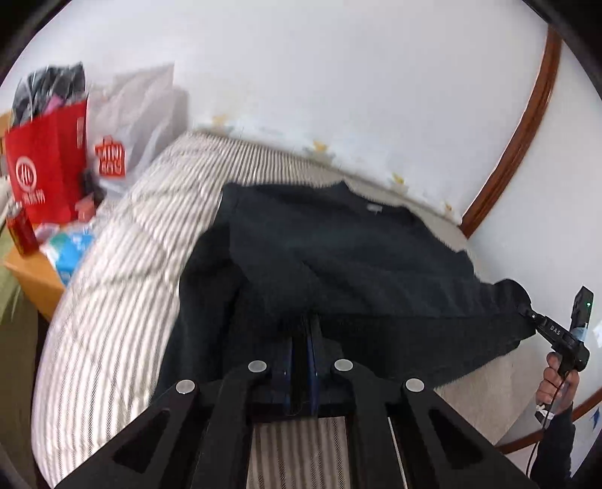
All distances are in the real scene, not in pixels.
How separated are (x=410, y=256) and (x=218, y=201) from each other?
28.9cm

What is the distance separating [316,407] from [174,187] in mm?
327

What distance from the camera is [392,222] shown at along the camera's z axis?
387mm

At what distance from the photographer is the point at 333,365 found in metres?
0.075

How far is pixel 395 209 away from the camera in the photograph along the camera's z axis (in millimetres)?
422

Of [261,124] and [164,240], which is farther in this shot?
[261,124]

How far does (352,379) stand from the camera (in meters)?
0.068

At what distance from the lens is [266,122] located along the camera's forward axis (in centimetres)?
48.3

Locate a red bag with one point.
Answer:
(49,165)

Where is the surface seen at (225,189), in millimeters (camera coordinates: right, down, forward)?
(-91, -89, 274)

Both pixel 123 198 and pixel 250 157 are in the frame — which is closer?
pixel 123 198

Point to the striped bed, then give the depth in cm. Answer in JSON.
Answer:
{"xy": [124, 263], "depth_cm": 18.2}

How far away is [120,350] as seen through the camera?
0.131m

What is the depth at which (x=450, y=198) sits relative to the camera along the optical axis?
68.1 centimetres

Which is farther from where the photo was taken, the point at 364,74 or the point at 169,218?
the point at 364,74

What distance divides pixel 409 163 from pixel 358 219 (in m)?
0.416

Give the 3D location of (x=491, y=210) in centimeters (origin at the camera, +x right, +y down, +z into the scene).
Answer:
(75.2, -19.1, 64.8)

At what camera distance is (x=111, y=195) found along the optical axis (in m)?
0.408

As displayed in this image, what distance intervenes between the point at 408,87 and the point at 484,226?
0.600 metres
